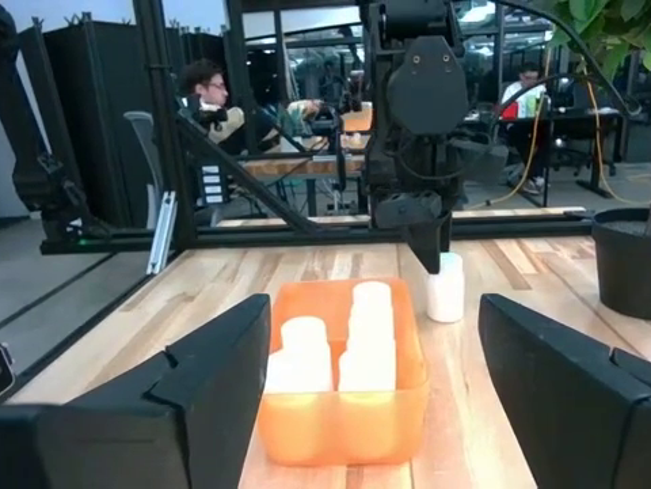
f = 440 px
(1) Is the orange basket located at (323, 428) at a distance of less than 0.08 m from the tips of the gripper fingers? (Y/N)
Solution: N
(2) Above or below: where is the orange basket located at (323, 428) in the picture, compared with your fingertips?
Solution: below
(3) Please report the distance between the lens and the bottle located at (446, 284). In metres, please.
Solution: 0.482 m
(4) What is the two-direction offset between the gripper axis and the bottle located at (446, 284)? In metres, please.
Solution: right: 0.102 m, then down: 0.154 m
